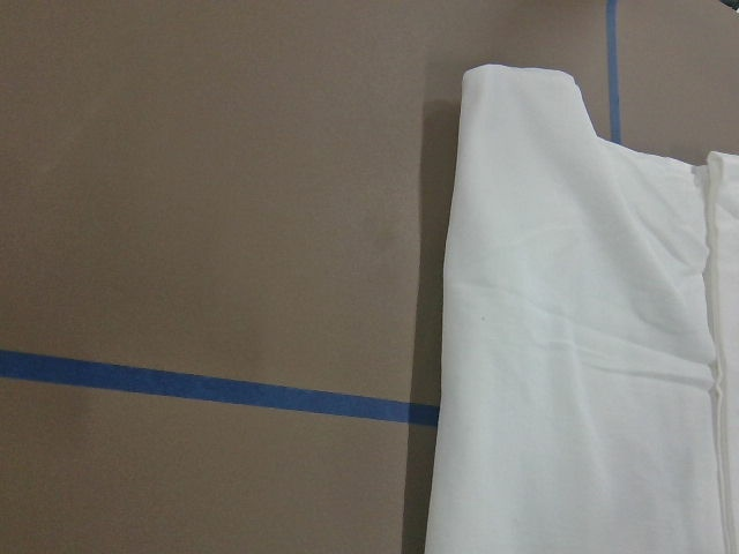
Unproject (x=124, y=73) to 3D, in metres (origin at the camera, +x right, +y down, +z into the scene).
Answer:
(-0.110, -0.093, 0.240)

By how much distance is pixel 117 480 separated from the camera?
204 millimetres

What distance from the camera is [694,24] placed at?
0.453 meters

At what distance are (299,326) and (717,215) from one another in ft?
1.070

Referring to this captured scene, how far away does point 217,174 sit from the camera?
248 millimetres

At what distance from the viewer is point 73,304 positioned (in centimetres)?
21.1

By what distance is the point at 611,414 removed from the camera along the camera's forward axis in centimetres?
30.3

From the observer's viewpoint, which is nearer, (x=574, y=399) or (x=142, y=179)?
(x=142, y=179)

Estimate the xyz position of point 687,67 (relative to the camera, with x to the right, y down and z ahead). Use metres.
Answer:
(0.257, -0.172, 0.433)

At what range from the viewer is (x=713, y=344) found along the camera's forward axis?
1.172 feet

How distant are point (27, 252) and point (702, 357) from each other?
1.255 feet

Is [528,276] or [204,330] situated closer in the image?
[204,330]

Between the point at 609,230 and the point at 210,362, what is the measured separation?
243mm

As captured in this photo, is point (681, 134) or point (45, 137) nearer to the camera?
point (45, 137)

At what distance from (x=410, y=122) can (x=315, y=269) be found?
0.106m

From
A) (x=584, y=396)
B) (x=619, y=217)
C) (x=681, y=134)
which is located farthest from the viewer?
(x=681, y=134)

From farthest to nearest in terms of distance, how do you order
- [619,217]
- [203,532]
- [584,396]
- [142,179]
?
1. [619,217]
2. [584,396]
3. [142,179]
4. [203,532]

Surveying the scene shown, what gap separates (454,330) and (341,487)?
3.58 inches

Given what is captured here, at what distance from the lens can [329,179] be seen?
272mm

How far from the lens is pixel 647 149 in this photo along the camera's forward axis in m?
0.386

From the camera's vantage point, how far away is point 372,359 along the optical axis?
0.259 metres

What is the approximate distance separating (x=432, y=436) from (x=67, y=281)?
17.6 cm

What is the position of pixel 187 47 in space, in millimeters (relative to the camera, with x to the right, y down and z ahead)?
(-87, -111, 256)
